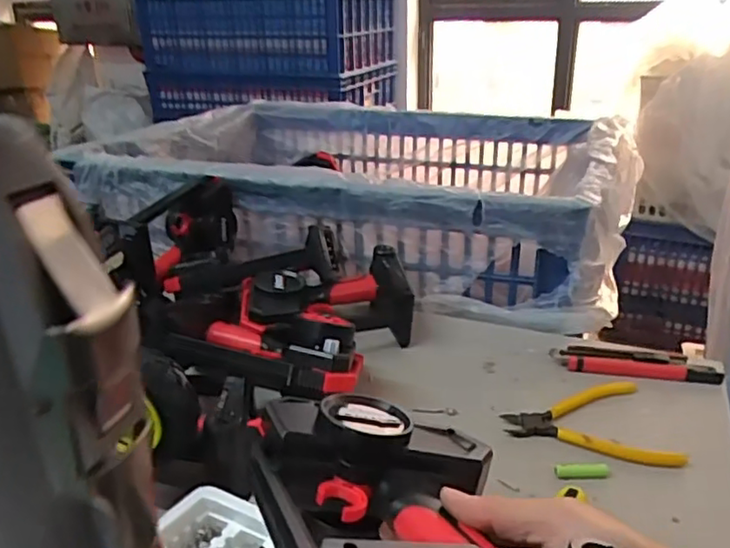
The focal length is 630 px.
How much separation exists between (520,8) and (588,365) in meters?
2.34

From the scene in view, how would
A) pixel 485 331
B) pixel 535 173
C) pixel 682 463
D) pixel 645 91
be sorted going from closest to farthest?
pixel 682 463
pixel 485 331
pixel 535 173
pixel 645 91

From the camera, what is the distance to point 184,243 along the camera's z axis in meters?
0.85

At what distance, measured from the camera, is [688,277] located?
77.32 inches

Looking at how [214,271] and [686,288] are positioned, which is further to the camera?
[686,288]

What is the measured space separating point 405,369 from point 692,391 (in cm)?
29.2

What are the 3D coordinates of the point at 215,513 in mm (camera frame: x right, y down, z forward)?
(-106, 171, 452)

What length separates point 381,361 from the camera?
698mm

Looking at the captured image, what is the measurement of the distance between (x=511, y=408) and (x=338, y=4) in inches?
76.39

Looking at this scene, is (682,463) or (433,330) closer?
(682,463)

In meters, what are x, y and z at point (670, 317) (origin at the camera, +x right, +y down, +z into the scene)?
(1.004, 0.141, 2.040)

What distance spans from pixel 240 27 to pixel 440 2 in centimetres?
85.6

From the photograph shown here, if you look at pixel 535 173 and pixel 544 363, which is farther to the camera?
pixel 535 173

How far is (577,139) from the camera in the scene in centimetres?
123.8

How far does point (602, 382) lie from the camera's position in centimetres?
63.5

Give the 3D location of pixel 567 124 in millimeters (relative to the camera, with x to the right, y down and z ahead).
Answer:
(397, -293, 1225)

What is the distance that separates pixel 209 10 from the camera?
2.32 metres

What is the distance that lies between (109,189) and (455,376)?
0.61 metres

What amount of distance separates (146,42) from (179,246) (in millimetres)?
2001

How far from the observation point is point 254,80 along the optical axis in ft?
7.62

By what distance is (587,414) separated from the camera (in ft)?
1.93

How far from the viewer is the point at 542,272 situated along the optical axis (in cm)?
75.6

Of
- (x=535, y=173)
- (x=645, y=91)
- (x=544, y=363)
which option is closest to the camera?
(x=544, y=363)
